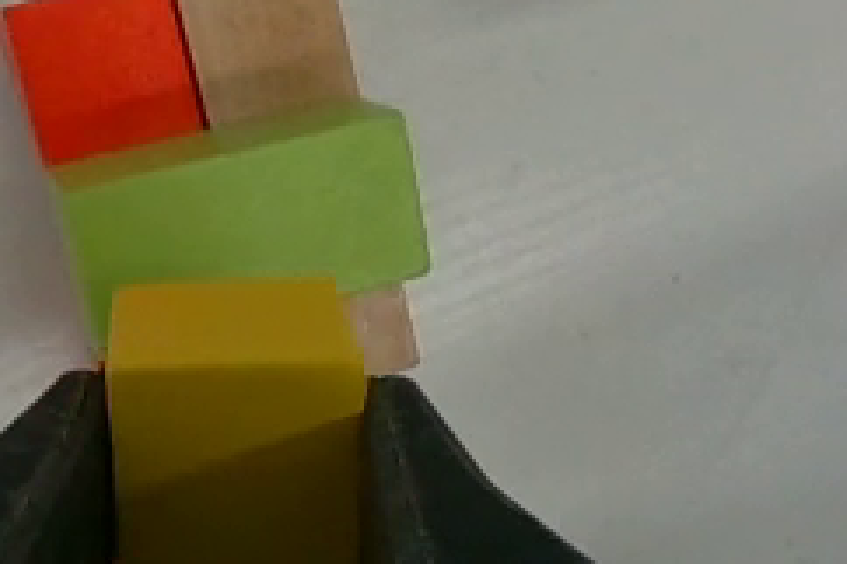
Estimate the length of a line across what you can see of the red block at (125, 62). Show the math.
Physical size ≈ 2.7 cm
Endpoints: (23, 92), (188, 45)
Size in the image = √((188 − 23)² + (92 − 45)²) = 172 px
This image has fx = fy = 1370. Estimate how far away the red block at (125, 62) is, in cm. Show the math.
Depth = focal length × physical size ÷ size in the image = 1370 × 2.7 ÷ 172 = 21.5 cm
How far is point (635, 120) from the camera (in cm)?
27.1
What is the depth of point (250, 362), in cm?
13.2
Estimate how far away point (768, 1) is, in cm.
27.6
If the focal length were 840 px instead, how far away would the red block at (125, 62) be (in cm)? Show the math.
Depth = focal length × physical size ÷ size in the image = 840 × 2.7 ÷ 172 = 13.2 cm
